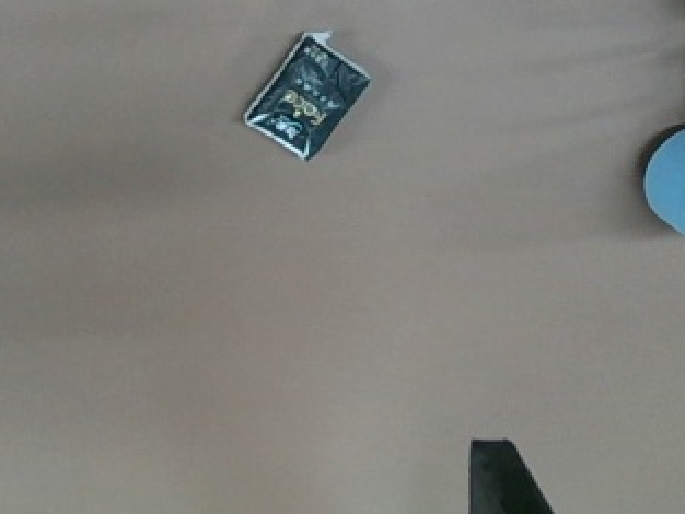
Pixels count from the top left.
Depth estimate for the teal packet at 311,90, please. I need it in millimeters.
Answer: Approximately 578 mm.
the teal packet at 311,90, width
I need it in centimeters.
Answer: About 7.2 cm across.
